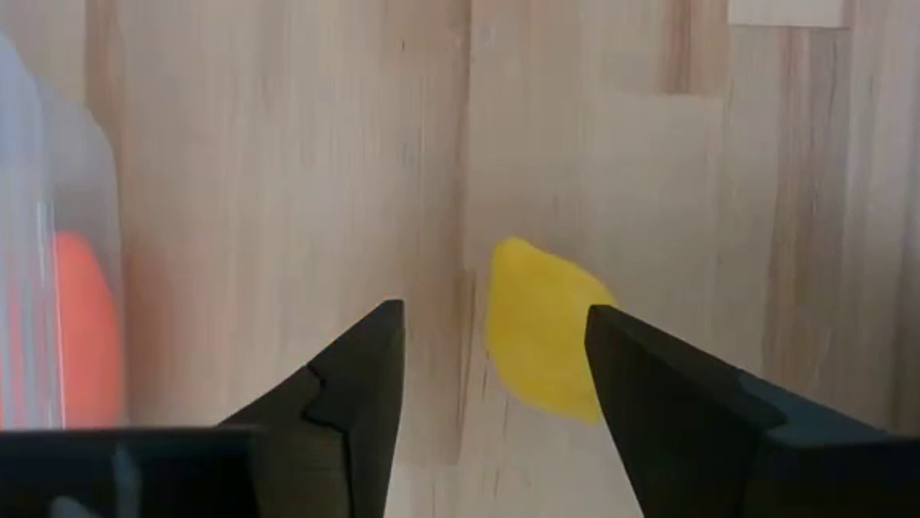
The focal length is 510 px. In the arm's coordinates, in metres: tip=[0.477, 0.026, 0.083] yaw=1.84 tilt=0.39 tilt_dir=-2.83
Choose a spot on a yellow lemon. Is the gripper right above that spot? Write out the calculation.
Yellow lemon: at (534, 319)
Spot straight below the gripper: (473, 297)
Gap right in the picture ≈ 0.019 m
Gap up in the picture ≈ -0.005 m
Picture right, in the arm's axes = (cos(yaw), sin(yaw)) = (cos(1.84), sin(1.84)) = (-0.266, 0.964)
Picture up, in the arm's axes = (-sin(yaw), cos(yaw)) = (-0.964, -0.266)
Move = gap right · picture right + gap up · picture up = 0.019 · (-0.266, 0.964) + (-0.005) · (-0.964, -0.266) = (0.000, 0.020) m
New position = tip + move = (0.477, 0.026) + (0.000, 0.020) = (0.477, 0.046) m
Length of the move = √(0.000² + 0.020²) = 0.02000 m
Lined up (within 0.02 m)? 0.02000 ≥ 0.02, so no
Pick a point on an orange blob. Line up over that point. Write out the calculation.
Orange blob: at (89, 326)
Spot straight below the gripper: (473, 297)
Gap right in the picture ≈ -0.126 m
Gap up in the picture ≈ -0.009 m
Picture right, in the arm's axes = (cos(yaw), sin(yaw)) = (cos(1.84), sin(1.84)) = (-0.266, 0.964)
Picture up, in the arm's axes = (-sin(yaw), cos(yaw)) = (-0.964, -0.266)
Move = gap right · picture right + gap up · picture up = -0.126 · (-0.266, 0.964) + (-0.009) · (-0.964, -0.266) = (0.042, -0.119) m
New position = tip + move = (0.477, 0.026) + (0.042, -0.119) = (0.519, -0.093) m
Length of the move = √(0.042² + (-0.119)²) = 0.126 m
Lined up already (within 0.02 m)? 0.126 ≥ 0.02, so no
